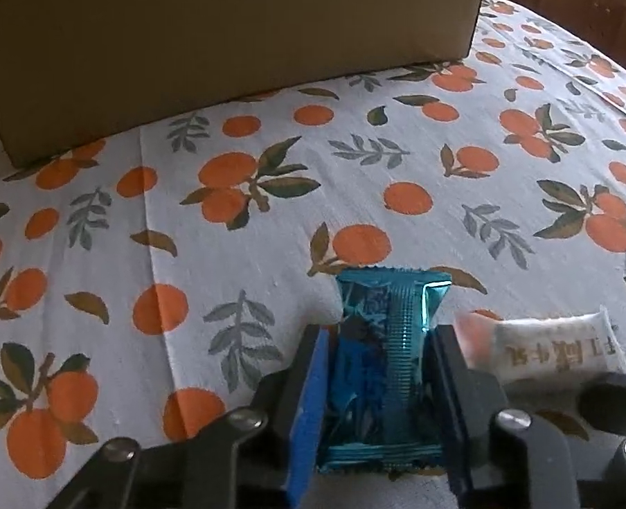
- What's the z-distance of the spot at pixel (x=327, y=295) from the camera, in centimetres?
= 14.5
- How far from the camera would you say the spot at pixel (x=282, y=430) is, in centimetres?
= 7.9
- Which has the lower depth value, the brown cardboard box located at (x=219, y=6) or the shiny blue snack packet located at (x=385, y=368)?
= shiny blue snack packet
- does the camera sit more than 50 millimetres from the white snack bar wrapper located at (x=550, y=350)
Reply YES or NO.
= YES.
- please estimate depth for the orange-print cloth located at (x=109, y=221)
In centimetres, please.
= 17.0
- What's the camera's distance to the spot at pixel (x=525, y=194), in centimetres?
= 17.7
